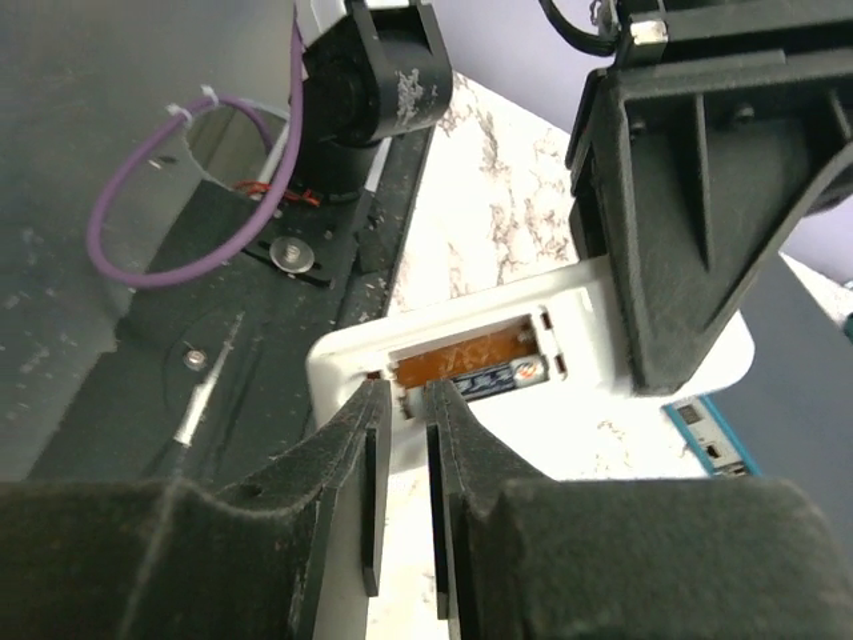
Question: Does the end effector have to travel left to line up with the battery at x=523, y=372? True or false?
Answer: false

